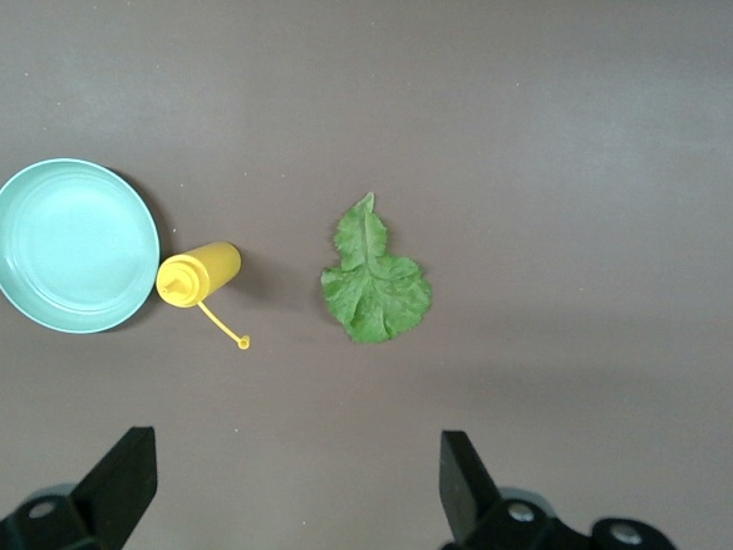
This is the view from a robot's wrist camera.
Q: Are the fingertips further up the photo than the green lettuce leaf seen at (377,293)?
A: no
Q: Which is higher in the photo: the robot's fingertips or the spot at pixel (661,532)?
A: the robot's fingertips
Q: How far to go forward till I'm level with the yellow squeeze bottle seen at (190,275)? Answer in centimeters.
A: 25.9 cm
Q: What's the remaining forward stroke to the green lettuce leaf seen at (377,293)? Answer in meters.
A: 0.397 m
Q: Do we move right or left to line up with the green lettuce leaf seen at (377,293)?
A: right
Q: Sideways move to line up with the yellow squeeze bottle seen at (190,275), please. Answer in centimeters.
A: 11.1 cm left
